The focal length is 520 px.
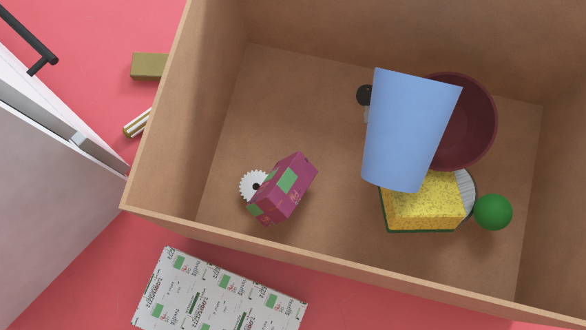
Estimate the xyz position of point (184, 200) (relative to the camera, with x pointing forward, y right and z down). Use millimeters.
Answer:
(548, -115, 37)

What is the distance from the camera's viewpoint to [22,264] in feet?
1.696

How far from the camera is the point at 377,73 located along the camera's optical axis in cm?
45.7

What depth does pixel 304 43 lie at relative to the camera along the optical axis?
2.058 feet

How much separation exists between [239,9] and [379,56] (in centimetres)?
17.0

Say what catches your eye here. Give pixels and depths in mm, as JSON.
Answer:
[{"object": "ball", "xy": [493, 211], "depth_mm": 537}, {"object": "block", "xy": [148, 66], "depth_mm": 644}, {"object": "key", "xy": [364, 99], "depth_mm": 634}, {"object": "box", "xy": [213, 304], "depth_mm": 552}]

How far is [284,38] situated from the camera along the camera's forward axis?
0.627m

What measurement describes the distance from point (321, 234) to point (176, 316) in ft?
0.601

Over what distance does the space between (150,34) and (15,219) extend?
31.5cm

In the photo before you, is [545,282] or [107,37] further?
[107,37]

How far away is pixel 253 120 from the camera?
25.07 inches

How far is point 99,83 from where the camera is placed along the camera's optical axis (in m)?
0.660

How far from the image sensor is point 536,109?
0.625 metres

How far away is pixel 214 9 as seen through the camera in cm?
50.0

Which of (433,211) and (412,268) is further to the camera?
(412,268)

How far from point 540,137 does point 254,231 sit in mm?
355

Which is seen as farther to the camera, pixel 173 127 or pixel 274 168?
pixel 274 168

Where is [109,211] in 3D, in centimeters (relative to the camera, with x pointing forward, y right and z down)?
(59.3, -20.9, 5.3)
